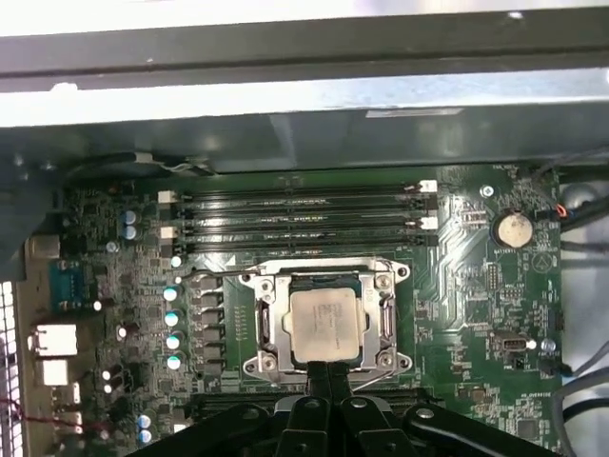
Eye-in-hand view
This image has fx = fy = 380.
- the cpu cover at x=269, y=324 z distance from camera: 22.4 centimeters
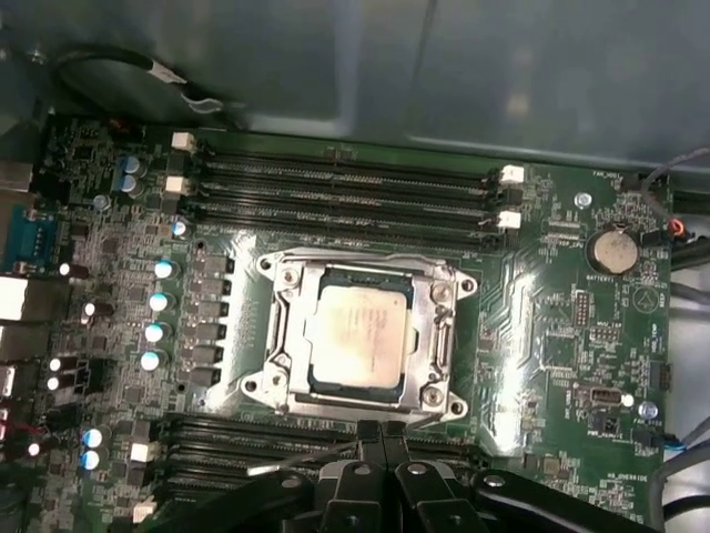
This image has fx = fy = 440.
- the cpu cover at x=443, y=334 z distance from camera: 19.7 centimeters
